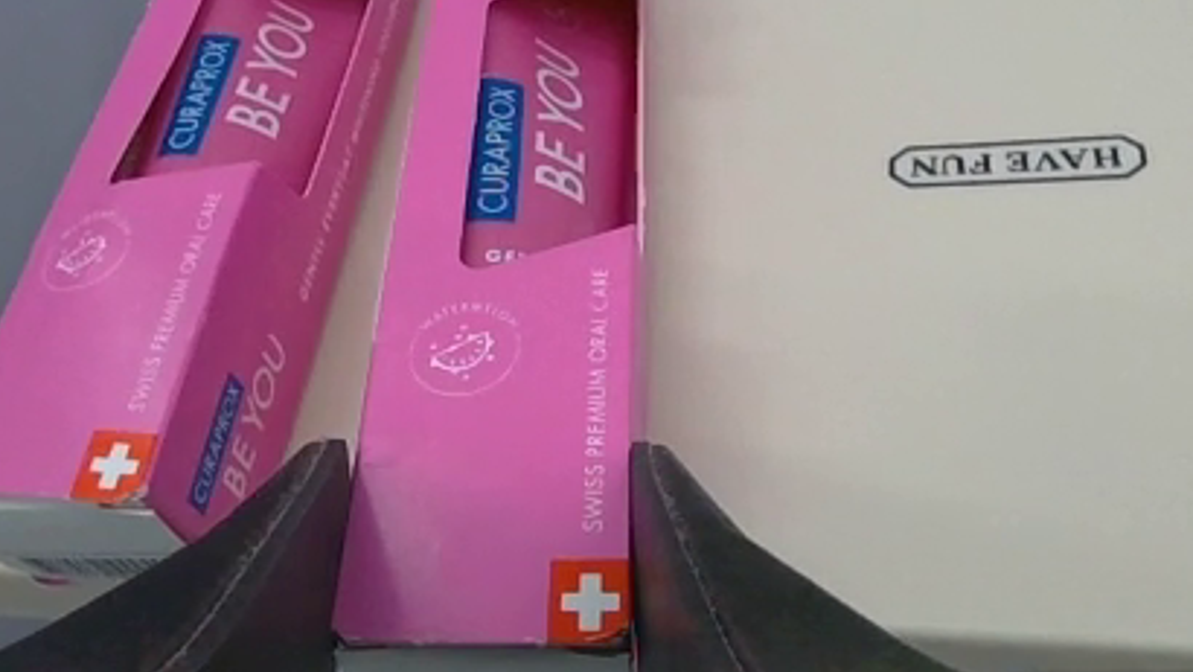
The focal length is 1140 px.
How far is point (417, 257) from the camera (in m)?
0.169
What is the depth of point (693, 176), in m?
0.212
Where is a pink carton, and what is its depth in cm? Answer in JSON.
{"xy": [132, 400], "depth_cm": 16.2}
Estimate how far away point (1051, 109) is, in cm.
20.2
